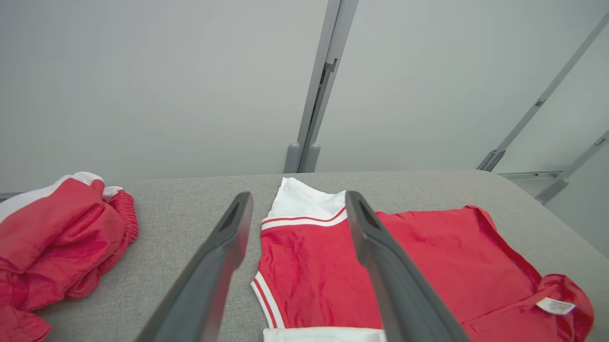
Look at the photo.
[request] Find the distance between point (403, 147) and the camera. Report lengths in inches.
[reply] 35.1 inches
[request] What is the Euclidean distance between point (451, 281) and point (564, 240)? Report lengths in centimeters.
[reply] 41.8 centimeters
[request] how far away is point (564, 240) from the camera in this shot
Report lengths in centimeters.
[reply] 47.6 centimeters
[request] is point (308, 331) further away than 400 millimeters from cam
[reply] no
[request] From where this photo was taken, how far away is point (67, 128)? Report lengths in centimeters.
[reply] 51.9 centimeters
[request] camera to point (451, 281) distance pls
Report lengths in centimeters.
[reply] 29.3 centimeters
